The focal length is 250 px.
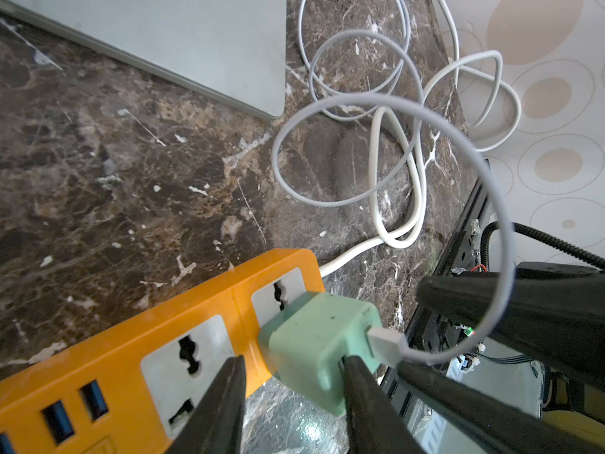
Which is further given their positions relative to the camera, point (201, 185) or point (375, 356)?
point (201, 185)

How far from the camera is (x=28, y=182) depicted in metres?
0.096

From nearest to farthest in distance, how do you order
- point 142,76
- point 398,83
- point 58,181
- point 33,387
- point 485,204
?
point 33,387
point 58,181
point 142,76
point 398,83
point 485,204

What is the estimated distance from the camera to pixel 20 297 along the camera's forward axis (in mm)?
92

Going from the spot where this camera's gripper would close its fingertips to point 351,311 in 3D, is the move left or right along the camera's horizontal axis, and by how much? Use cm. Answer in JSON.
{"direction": "right", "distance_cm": 2.5}

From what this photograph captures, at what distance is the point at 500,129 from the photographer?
48.5 centimetres

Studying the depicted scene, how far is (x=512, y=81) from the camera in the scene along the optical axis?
445mm

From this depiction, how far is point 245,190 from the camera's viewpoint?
160 millimetres

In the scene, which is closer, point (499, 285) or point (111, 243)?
point (499, 285)

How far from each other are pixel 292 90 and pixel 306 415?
0.221 m

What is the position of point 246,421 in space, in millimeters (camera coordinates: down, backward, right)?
(107, -149, -33)

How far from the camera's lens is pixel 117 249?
0.114 metres

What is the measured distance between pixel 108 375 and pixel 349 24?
12.10 inches

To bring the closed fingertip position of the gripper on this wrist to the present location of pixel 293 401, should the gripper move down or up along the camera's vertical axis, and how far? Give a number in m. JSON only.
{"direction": "down", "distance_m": 0.060}

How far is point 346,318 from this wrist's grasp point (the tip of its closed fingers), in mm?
29

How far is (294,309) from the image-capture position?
13.2 centimetres

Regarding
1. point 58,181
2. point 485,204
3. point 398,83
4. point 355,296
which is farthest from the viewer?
point 485,204

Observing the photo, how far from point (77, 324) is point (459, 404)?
0.466 ft

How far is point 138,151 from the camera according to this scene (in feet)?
0.402

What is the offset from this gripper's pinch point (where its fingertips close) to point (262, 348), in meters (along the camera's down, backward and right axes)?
(0.004, -0.025, -0.015)

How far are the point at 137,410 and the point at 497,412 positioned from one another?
115 millimetres

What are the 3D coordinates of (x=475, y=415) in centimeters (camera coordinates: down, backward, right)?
(4.8, -7.1, 4.7)

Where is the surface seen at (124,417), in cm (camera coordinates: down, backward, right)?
(6.4, -8.8, -6.4)

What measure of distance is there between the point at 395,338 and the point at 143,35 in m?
0.167

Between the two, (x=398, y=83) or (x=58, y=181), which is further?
(x=398, y=83)

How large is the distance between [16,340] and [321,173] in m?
0.188

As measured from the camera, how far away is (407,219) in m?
0.294
